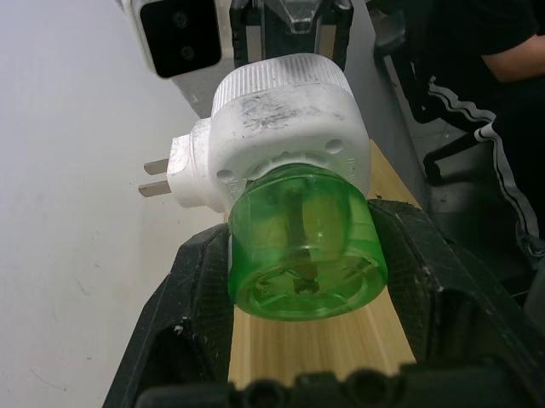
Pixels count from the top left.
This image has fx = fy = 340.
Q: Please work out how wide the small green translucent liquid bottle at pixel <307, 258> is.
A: 3.7 cm
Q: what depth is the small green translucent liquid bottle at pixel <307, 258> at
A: 7.6 cm
